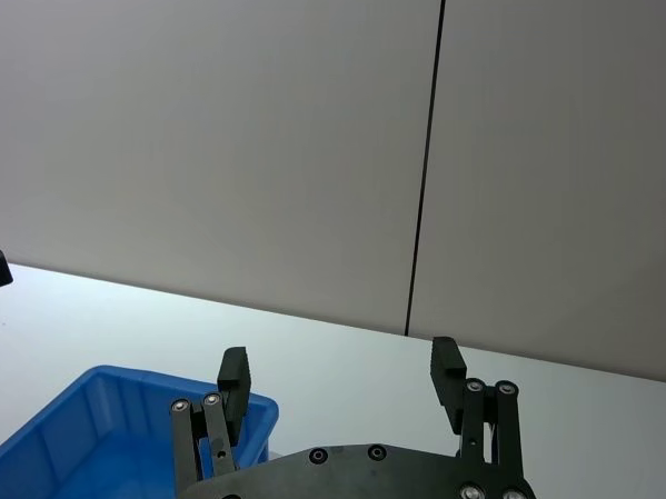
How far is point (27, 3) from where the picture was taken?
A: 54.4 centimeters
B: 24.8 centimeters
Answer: A
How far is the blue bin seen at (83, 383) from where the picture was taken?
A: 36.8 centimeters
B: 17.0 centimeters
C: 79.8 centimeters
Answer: A
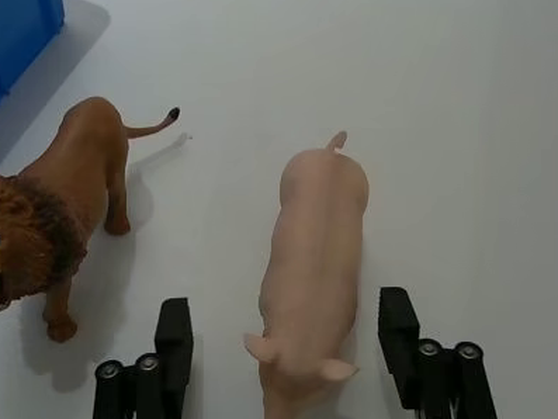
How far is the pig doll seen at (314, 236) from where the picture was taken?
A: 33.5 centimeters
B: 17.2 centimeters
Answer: B
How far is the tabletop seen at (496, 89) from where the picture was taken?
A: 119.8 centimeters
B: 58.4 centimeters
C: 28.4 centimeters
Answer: C
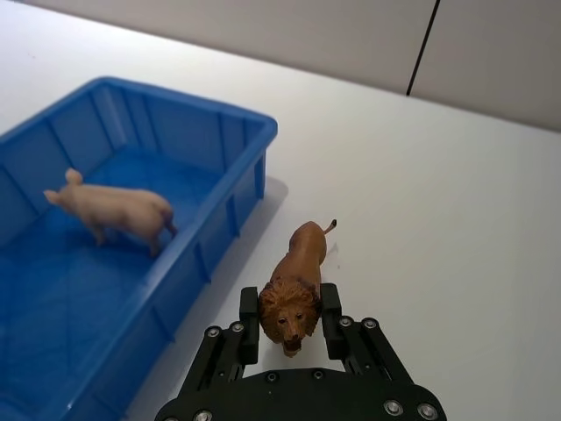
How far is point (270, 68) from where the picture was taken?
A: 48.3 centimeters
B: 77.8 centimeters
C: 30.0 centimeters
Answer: A
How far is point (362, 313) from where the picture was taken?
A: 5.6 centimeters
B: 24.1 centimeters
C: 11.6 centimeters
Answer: B
